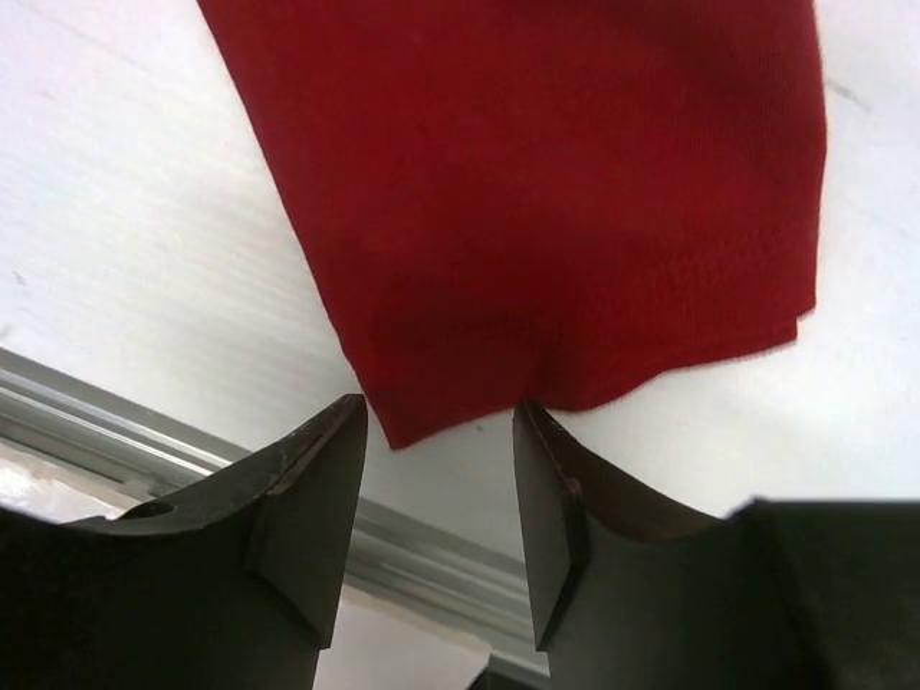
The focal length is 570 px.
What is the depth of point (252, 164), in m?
0.137
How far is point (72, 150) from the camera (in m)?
0.139
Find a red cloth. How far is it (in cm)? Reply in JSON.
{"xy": [551, 200], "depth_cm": 13.4}
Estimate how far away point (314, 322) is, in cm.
15.4
